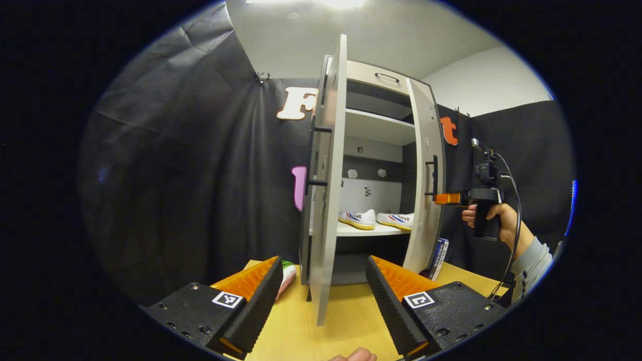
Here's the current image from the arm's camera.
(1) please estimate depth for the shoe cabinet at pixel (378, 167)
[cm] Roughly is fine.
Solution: about 78 centimetres
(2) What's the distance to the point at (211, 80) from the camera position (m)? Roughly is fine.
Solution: about 0.44 metres
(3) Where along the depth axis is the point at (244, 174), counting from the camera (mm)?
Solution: about 895 millimetres
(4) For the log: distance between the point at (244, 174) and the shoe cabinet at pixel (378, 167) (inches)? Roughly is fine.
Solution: about 29 inches
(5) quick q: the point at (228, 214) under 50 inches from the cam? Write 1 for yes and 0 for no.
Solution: 1
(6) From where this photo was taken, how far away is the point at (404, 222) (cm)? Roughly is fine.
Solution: about 49 centimetres
